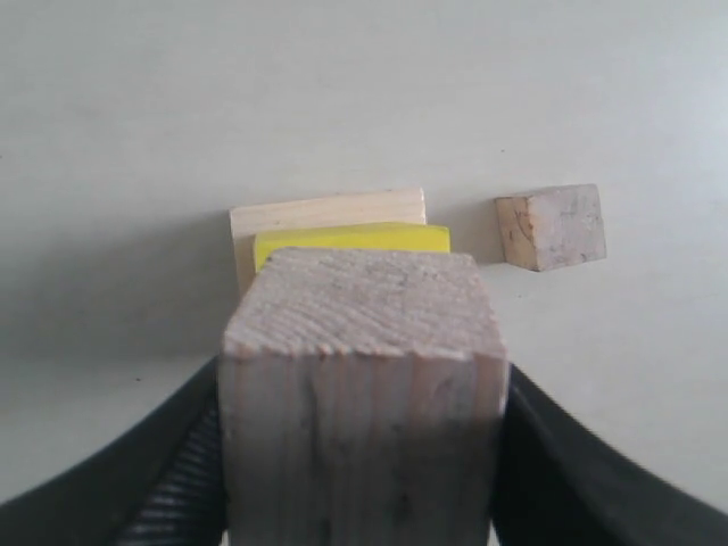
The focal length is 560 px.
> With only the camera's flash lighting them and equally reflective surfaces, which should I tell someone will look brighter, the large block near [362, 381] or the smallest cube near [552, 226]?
The large block.
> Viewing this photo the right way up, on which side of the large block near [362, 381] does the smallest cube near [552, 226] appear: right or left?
Right.
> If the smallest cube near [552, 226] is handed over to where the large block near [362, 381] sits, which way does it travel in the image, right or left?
Left.
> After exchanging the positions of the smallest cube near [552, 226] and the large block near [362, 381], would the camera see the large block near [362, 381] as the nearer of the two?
No.
